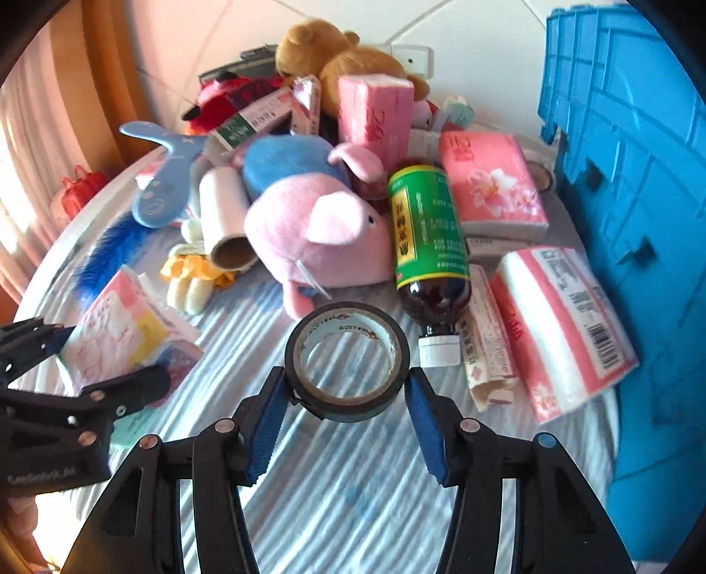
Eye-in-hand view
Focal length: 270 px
Q1. camera distance: the black tape roll at (347, 360) less than point (426, 405)?
A1. No.

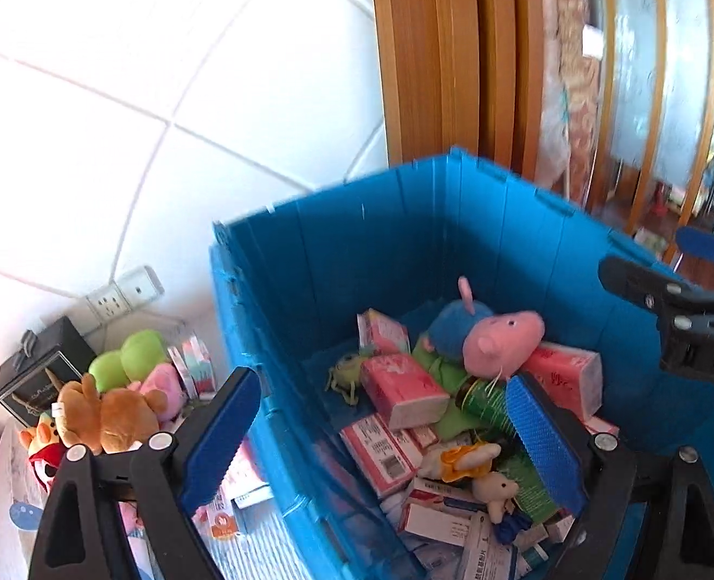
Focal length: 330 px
Q2. camera distance: point (615, 343) less than point (574, 92)?
A2. Yes.

